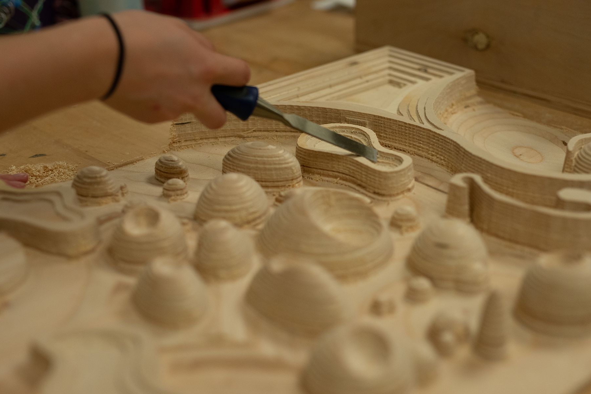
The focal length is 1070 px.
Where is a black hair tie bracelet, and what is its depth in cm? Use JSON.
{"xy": [120, 57], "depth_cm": 70.1}
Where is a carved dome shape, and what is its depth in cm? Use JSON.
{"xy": [328, 233], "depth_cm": 72.7}
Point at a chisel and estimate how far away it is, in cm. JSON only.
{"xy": [265, 109], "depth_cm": 79.5}
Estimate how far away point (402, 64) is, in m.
1.065
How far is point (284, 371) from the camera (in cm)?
64.9
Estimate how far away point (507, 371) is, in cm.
65.1
